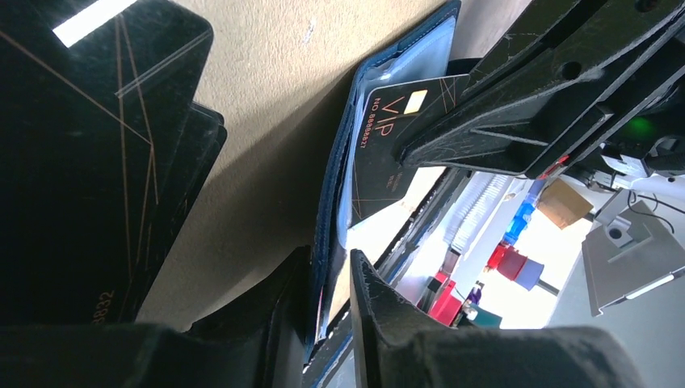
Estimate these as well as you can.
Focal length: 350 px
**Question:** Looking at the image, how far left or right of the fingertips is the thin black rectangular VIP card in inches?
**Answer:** right: 1.3

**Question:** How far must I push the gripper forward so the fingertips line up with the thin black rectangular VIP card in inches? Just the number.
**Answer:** 1.7

